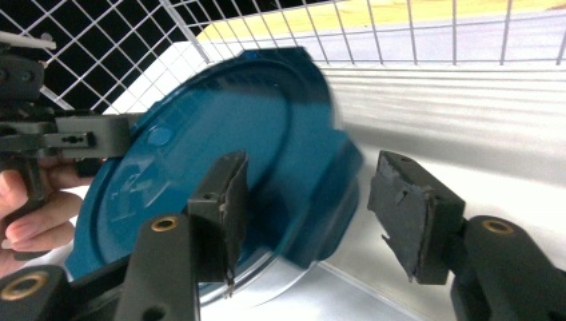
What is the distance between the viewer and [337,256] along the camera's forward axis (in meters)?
0.153

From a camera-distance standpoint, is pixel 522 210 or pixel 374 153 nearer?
pixel 522 210

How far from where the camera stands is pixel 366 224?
155 mm

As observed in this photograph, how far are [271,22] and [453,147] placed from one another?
297mm

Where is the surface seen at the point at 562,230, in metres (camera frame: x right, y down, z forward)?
(0.113, 0.028, 0.116)

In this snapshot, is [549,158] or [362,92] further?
[362,92]

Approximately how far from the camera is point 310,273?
0.167 metres

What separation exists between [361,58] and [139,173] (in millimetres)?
192

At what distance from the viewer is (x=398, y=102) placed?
7.66 inches

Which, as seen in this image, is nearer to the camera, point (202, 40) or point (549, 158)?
point (549, 158)

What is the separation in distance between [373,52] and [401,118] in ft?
0.277

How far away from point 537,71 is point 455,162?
74mm

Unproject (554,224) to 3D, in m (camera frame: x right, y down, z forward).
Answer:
(0.112, 0.026, 0.118)

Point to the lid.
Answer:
[200, 161]

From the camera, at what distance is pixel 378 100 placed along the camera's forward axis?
204 mm

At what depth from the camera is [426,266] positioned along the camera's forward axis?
0.231ft

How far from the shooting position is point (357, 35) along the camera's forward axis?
270 millimetres

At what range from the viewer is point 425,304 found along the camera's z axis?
0.123 metres
